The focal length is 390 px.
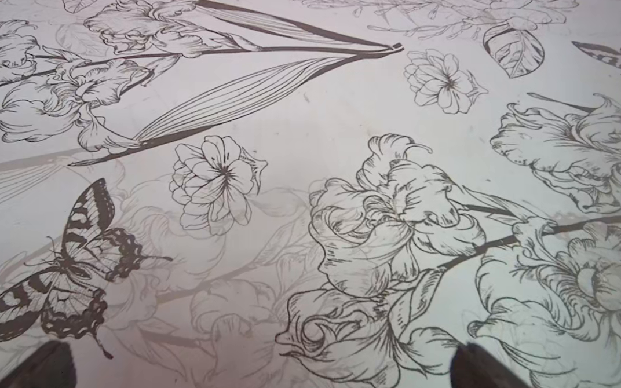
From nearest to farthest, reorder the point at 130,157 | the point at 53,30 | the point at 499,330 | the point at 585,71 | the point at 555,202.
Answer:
the point at 499,330 < the point at 130,157 < the point at 555,202 < the point at 53,30 < the point at 585,71

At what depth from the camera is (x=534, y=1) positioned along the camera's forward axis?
36.9 cm

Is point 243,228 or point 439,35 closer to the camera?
point 243,228

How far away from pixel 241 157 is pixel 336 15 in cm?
16.9

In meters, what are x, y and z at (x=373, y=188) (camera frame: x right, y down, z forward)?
(0.034, -0.004, 0.229)

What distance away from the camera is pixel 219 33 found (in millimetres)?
293

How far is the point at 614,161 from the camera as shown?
263 mm

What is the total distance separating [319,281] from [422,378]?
55mm

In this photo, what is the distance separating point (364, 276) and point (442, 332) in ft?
0.13

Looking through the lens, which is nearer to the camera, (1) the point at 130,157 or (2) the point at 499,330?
(2) the point at 499,330

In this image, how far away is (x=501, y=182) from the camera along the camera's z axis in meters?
0.24

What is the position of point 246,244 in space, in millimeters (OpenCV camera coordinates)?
(-34, 23, 199)

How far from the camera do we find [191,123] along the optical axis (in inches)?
9.40

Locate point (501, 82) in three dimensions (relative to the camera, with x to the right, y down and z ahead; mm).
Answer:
(137, -78, 296)

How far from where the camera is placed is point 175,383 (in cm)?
16.2

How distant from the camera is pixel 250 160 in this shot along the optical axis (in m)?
0.23

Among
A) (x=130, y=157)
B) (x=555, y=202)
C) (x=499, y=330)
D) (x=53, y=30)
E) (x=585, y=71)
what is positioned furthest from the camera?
(x=585, y=71)

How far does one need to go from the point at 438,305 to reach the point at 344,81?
0.495 feet

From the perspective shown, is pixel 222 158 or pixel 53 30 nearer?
pixel 222 158

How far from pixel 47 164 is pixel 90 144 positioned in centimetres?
2.5

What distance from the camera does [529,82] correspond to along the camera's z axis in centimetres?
29.9

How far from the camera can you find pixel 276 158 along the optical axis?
0.23 m

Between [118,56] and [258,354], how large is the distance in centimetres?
21.8
